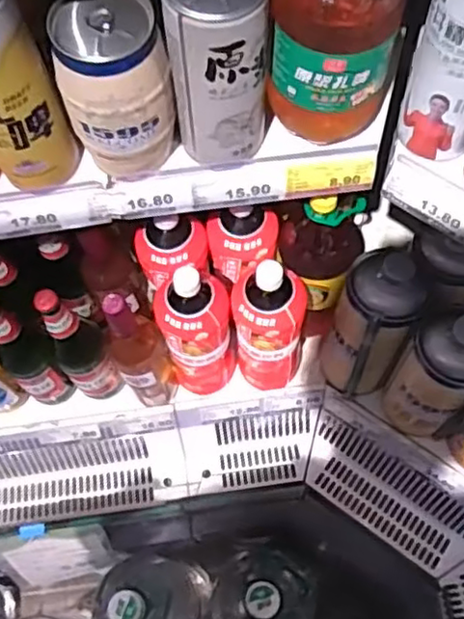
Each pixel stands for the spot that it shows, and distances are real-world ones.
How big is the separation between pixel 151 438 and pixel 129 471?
64 millimetres

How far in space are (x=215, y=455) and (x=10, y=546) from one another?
0.32 meters

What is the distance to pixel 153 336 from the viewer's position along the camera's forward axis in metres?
0.84

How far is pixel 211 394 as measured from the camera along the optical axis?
978 mm

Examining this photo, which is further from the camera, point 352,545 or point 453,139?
point 352,545

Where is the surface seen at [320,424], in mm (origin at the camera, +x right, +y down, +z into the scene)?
(140, 182, 1037)

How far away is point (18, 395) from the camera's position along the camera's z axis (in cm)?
96.9

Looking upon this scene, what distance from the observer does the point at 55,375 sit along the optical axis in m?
0.91

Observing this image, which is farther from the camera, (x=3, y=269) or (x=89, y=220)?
(x=3, y=269)

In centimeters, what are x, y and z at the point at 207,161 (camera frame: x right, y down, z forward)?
(-2.4, -14.6, 65.5)

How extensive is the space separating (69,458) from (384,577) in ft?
1.71

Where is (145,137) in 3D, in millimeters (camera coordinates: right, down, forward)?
(-78, -155, 598)

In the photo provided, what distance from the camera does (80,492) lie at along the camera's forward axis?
1.06 metres

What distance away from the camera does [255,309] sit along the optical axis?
77.8 cm

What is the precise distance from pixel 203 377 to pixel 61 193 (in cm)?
37.6

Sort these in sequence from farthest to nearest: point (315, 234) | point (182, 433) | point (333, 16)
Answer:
point (182, 433) → point (315, 234) → point (333, 16)

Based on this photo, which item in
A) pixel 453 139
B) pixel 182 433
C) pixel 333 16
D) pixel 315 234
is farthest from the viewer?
pixel 182 433

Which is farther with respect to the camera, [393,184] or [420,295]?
[420,295]

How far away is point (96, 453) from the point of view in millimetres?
1007

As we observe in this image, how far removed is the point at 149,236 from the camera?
81.0 centimetres

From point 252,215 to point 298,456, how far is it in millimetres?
423

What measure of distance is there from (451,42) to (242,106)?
180mm

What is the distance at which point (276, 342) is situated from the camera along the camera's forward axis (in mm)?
820
